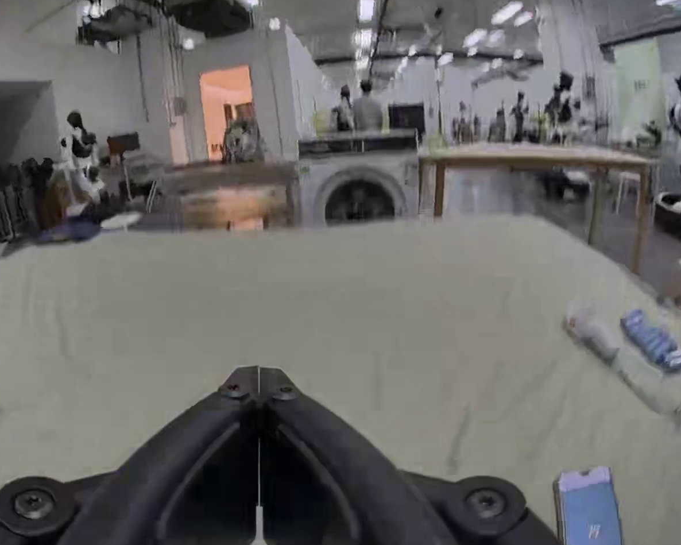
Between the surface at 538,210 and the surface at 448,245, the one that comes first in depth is the surface at 448,245.
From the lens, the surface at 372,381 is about 0.4 m away.
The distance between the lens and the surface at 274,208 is 1.9 m.
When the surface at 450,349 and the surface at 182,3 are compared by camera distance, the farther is the surface at 182,3.
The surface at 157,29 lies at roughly 4.4 m from the camera.
